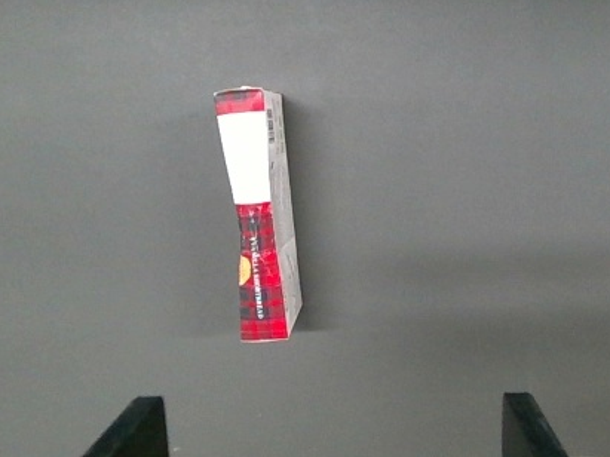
Pixel (297, 98) appears at a camera distance of 51.6 centimeters.
From the lens, pixel (526, 61) is about 48.6 centimeters away.
Pixel (256, 17) has a depth from the camera of 50.6 centimeters.
